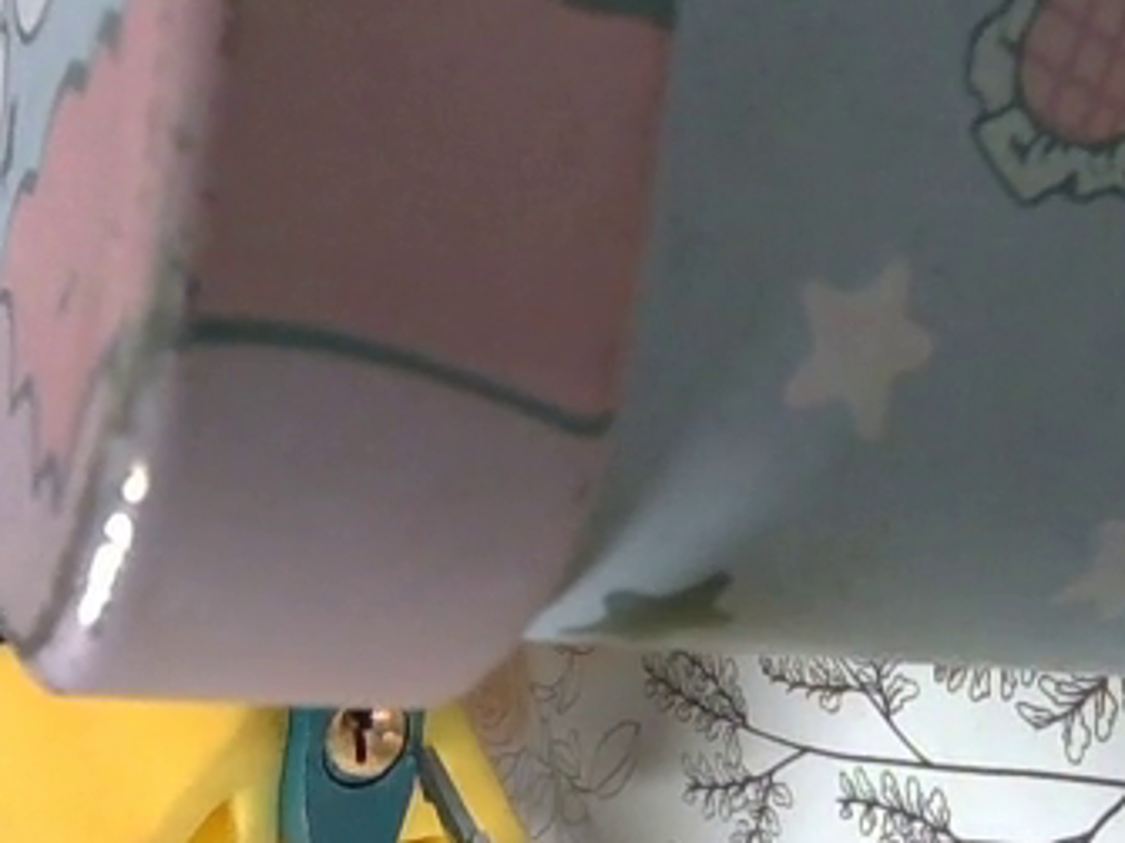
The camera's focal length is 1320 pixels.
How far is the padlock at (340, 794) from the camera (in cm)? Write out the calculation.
Actual size ≈ 1.1 cm
Edge pixels: (284, 791), (411, 799)
Size in pixels = √((411 − 284)² + (799 − 791)²) = 127 px
Distance = focal length × actual size / size in pixels = 1320 × 1.1 / 127 = 11.4 cm
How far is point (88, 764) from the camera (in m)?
0.111
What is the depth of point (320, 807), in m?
0.110
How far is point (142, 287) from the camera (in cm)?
4.5
